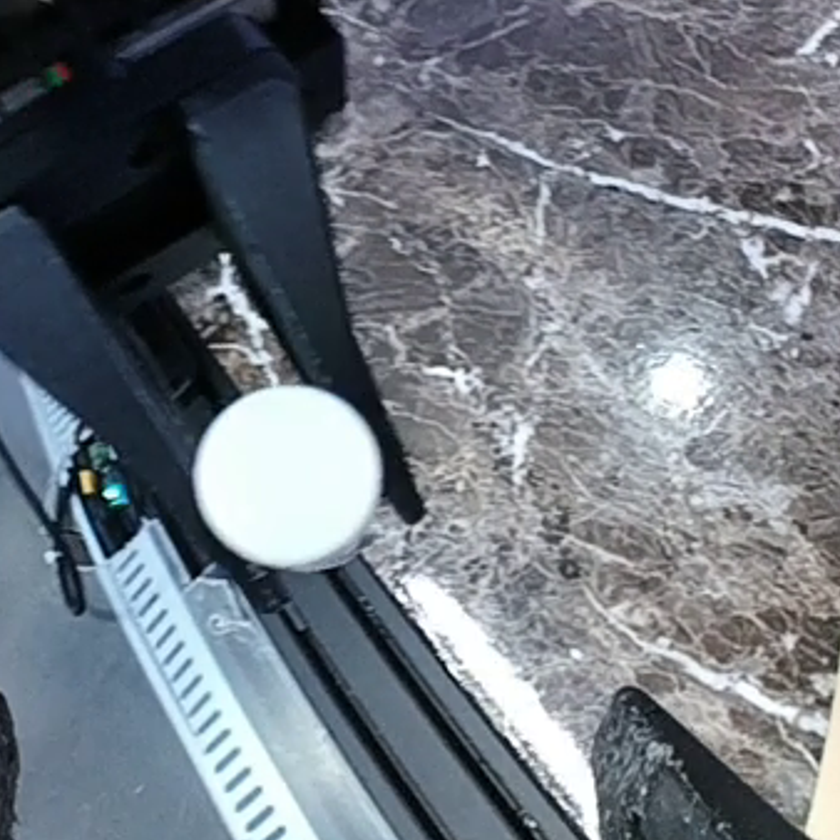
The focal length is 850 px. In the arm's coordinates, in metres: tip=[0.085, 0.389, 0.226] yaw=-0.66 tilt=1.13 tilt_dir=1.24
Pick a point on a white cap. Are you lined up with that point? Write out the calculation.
White cap: at (289, 456)
Spot straight below the gripper: (674, 754)
Error right in the picture: about 0.004 m
Error up in the picture: about 0.034 m
Picture right, in the arm's axes = (cos(yaw), sin(yaw)) = (cos(-0.66), sin(-0.66)) = (0.790, -0.613)
Picture up, in the arm's axes = (-sin(yaw), cos(yaw)) = (0.613, 0.790)
Move = error right * picture right + error up * picture up = 0.004 * (0.790, -0.613) + 0.034 * (0.613, 0.790) = (0.024, 0.024) m
New position = tip + move = (0.085, 0.389) + (0.024, 0.024) = (0.109, 0.413) m
Length of the move = sqrt(0.024^2 + 0.024^2) = 0.034 m
Lined up (within 0.02 m)? 0.034 >= 0.02, so no
